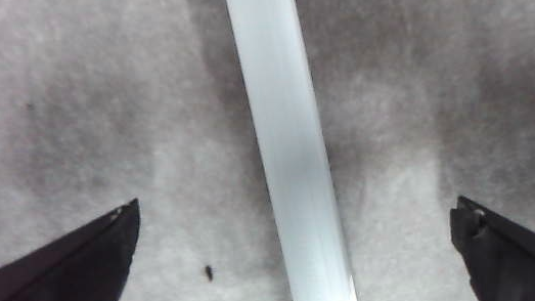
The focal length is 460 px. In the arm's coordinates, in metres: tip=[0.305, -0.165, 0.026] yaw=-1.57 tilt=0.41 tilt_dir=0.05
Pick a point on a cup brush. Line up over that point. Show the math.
Cup brush: at (282, 130)
Going straight down, the gripper lands at: (298, 212)
Offset right in the image ≈ -0.004 m
Offset up in the image ≈ 0.024 m
Image right, in the arm's axes = (cos(yaw), sin(yaw)) = (cos(-1.57), sin(-1.57)) = (0.001, -1.000)
Image up, in the arm's axes = (-sin(yaw), cos(yaw)) = (1.000, 0.001)
Move = offset right × image right + offset up × image up = -0.004 × (0.001, -1.000) + 0.024 × (1.000, 0.001) = (0.024, 0.004) m
Goal = tip + move = (0.305, -0.165) + (0.024, 0.004) = (0.329, -0.161) m
Length of the move = √(0.024² + 0.004²) = 0.024 m
Lined up before moving (within 0.02 m)? 0.024 ≥ 0.02, so no
